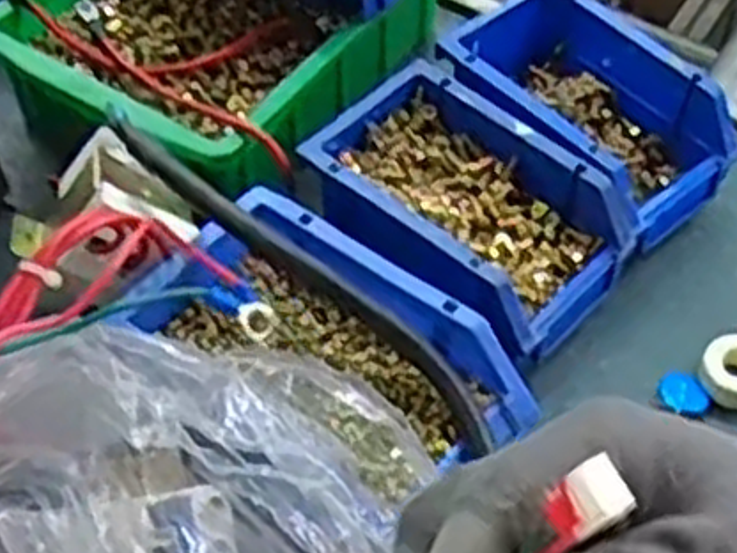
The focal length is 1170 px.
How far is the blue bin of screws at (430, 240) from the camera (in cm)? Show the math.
Endpoints: (346, 109), (601, 301)
Actual span ≈ 17.6 cm
Apparent span = √((601 − 346)² + (301 − 109)²) = 319 px
Distance from the camera = focal length × actual span / apparent span = 1170 × 17.6 / 319 = 64.6 cm
